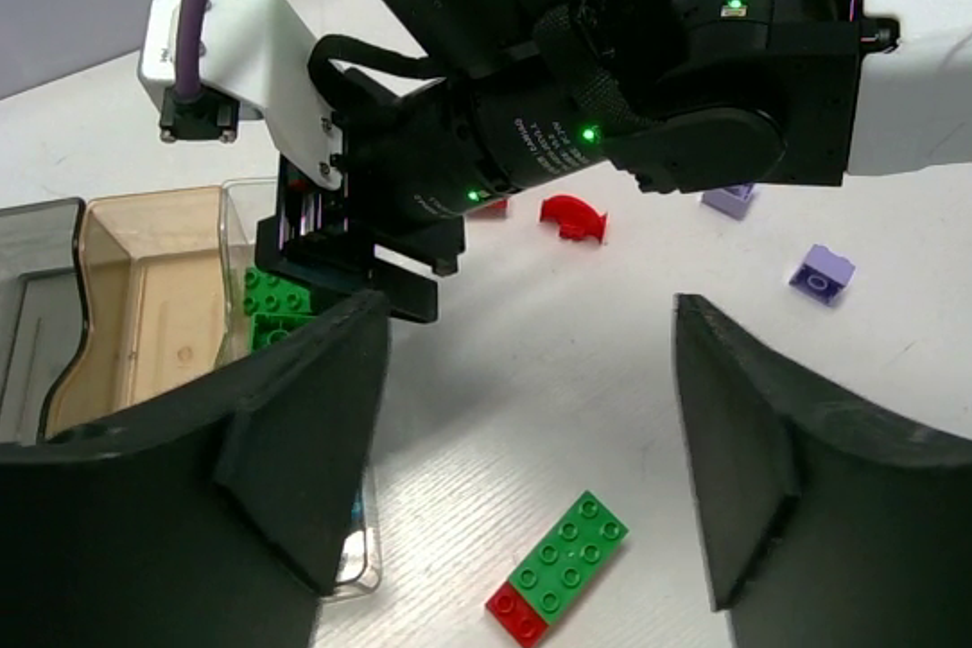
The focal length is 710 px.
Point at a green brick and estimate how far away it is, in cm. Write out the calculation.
Position in the image: (585, 537)
Edge pixels: (529, 602), (611, 512)
Size in the image = sqrt((611 - 529)**2 + (602 - 512)**2) = 122 px
Physical size ~ 6.3 cm
Depth = focal length * physical size / size in the image = 710 * 6.3 / 122 = 36.7 cm
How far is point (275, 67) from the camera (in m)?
0.252
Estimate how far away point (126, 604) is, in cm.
6.4
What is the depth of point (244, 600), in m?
0.082
